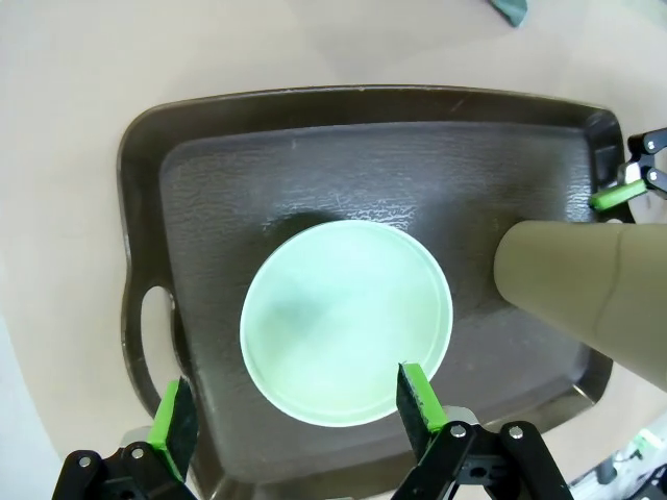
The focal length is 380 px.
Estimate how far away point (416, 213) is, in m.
0.247
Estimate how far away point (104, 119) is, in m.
0.202
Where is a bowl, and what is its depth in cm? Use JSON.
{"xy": [347, 320], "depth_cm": 23.8}
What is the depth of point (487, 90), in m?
0.219
